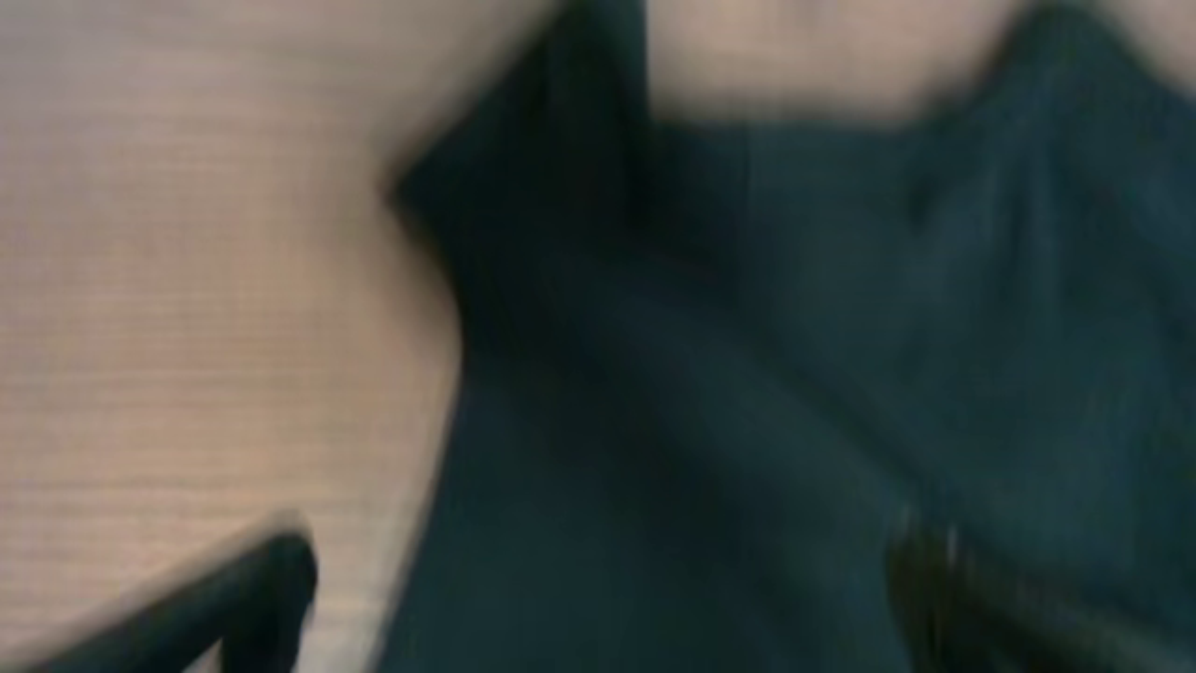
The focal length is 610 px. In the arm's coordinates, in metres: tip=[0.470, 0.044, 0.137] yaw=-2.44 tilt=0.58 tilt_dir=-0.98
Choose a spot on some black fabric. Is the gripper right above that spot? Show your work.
Black fabric: pixel (825, 326)
Going straight down, the gripper lands at: (571, 467)
Error right in the image: about 0.106 m
Error up in the image: about 0.059 m
Image right, in the arm's axes = (cos(yaw), sin(yaw)) = (cos(-2.44), sin(-2.44)) = (-0.764, -0.645)
Image up, in the arm's axes = (-sin(yaw), cos(yaw)) = (0.645, -0.764)
Move = error right * image right + error up * image up = 0.106 * (-0.764, -0.645) + 0.059 * (0.645, -0.764) = (-0.043, -0.113) m
Target = tip + move = (0.470, 0.044) + (-0.043, -0.113) = (0.427, -0.069) m
Length of the move = sqrt((-0.043)^2 + (-0.113)^2) = 0.121 m
Lined up (within 0.02 m)? 0.121 >= 0.02, so no
